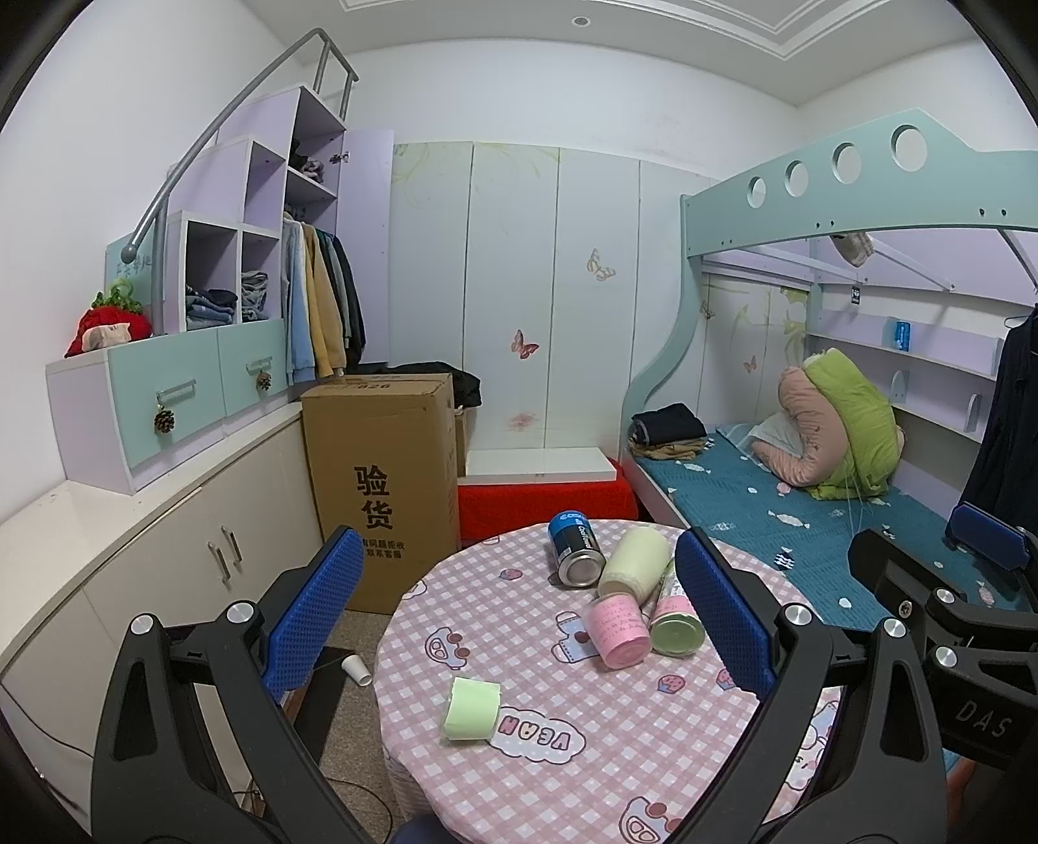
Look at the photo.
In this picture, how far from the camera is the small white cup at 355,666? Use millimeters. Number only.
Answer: 975
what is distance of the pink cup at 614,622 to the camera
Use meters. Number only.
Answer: 0.368
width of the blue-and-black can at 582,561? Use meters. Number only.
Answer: 0.056
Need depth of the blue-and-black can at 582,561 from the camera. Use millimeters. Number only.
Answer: 485
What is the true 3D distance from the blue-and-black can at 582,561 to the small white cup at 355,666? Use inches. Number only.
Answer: 37.8
